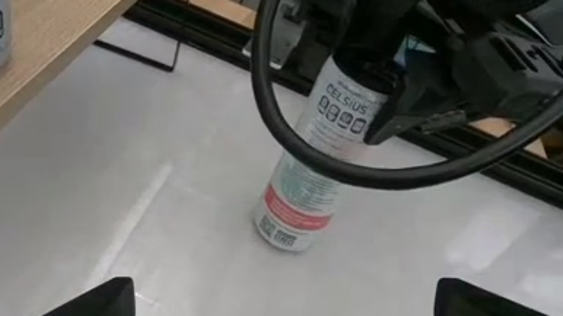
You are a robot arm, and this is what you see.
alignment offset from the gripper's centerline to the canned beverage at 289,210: Right: 26 millimeters; down: 62 millimeters.
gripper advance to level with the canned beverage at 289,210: 233 millimeters.
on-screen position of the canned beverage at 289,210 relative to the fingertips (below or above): Above.
